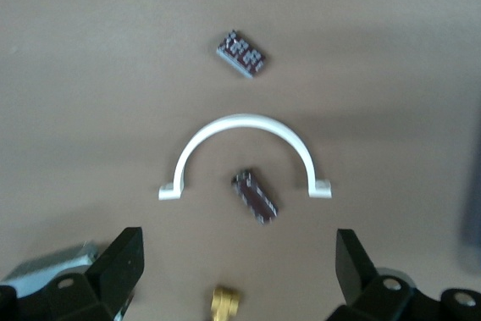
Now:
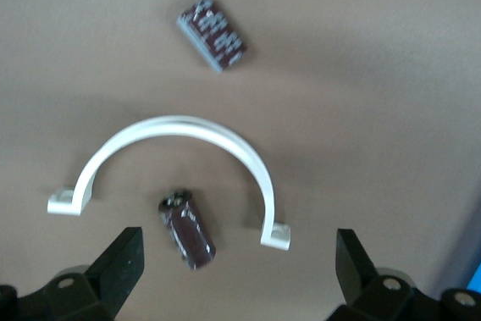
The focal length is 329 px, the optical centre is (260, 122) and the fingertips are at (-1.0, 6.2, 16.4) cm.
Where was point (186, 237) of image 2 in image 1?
[254, 201]
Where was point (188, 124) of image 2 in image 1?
[238, 118]
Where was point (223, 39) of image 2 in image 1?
[248, 55]
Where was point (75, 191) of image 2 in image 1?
[174, 182]
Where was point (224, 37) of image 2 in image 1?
[249, 54]
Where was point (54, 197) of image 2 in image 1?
[162, 188]
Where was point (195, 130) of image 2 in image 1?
[244, 122]
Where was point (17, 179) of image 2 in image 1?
[135, 184]
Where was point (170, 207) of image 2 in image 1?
[238, 180]
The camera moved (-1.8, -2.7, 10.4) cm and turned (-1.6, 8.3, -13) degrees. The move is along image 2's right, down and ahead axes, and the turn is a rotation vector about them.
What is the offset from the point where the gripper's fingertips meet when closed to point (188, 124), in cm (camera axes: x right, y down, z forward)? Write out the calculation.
Match in image 1: (238, 118)
Lens distortion: small
Without the rotation = (238, 118) rotated by (1.6, -8.3, 13) degrees = (192, 98)
Parallax in y = 98 - 124 = -26 px
Pixels from centre = 98 - 122 = -24 px
Depth = (focal length * move down - pixels from centre * move ahead) / parallax = (329 * (-2.7) - (-24) * 10.4) / (-26) = (-888.3 - (-249.6)) / (-26) = -638.7 / (-26) = 24.6 cm
Right of the camera = (x - centre x) * depth / focal length = (188 - 260) * 24.6 / 329 = -5.4 cm
Down from the camera = (y - centre y) * depth / focal length = (124 - 122) * 24.6 / 329 = 0.1 cm
Offset = (right, down, depth) - fingertips = (-5.4, 0.1, 24.6) - (-1.0, 6.2, 16.4) = (-4.4, -6.1, 8.2) cm
Between the fingers? no
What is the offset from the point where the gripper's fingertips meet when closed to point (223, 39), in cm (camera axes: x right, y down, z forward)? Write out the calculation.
Match in image 1: (248, 55)
Lens distortion: small
Without the rotation = (248, 55) rotated by (1.6, -8.3, 13) degrees = (217, 38)
Parallax in x = 217 - 223 = -6 px, too small to triangulate
Depth by eye: about 22.5 cm
Right of the camera = (x - centre x) * depth / focal length = (223 - 260) * 22.5 / 329 = -2.5 cm
Down from the camera = (y - centre y) * depth / focal length = (39 - 122) * 22.5 / 329 = -5.7 cm
Offset = (right, down, depth) - fingertips = (-2.5, -5.7, 22.5) - (-1.0, 6.2, 16.4) = (-1.5, -11.9, 6.1) cm
Between the fingers? no
